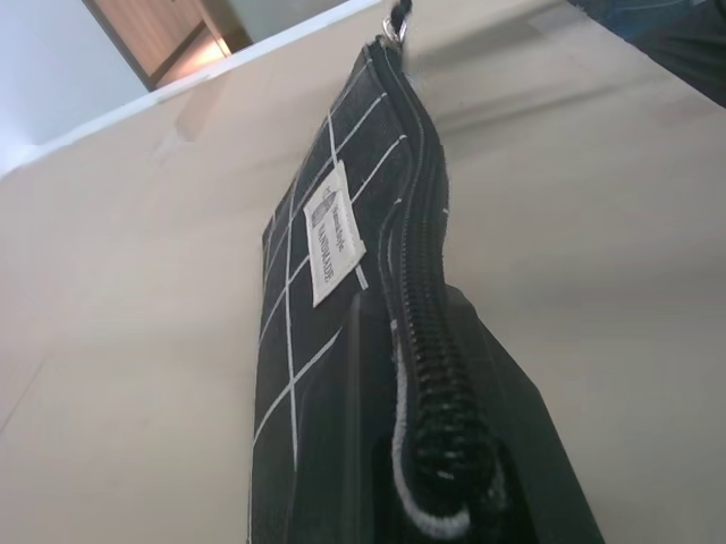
the spot at x=518, y=278 camera distance (m) = 0.174
estimated depth of the spot at x=489, y=30 (m) = 0.363
3D dist the spot at x=518, y=278 to the spot at x=44, y=324 (m) = 0.321
the spot at x=151, y=385 ↔ the spot at x=376, y=402 distance (m) = 0.192
the spot at x=44, y=324 depth from viewpoint (m) = 0.314
greater camera distance (the spot at x=376, y=402, the spot at x=585, y=74) = spot at x=585, y=74
